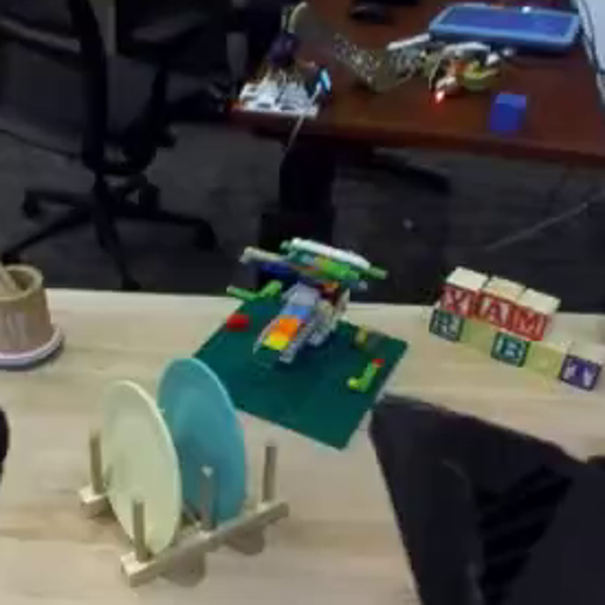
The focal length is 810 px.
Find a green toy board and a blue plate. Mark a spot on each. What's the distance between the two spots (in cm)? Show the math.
Green toy board: at (298, 397), depth ≈ 67.8 cm
Blue plate: at (196, 403), depth ≈ 54.1 cm
Gap in the image plane ≈ 8.7 cm
Depth gap = 67.8 - 54.1 = 13.7 cm
Total distance = sqrt(gap in the image plane^2 + depth gap^2) = sqrt(8.7^2 + 13.7^2) = 16.2 cm
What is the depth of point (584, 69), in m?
1.619
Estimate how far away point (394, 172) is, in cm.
295.5
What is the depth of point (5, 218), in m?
2.686
